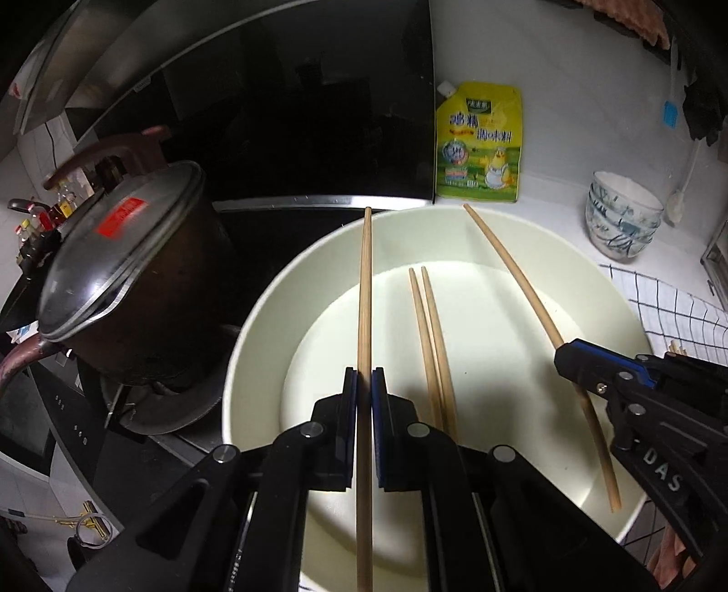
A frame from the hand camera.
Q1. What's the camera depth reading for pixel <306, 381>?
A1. 20.1cm

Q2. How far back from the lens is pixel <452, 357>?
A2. 20.1cm

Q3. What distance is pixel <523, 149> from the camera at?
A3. 31.3cm

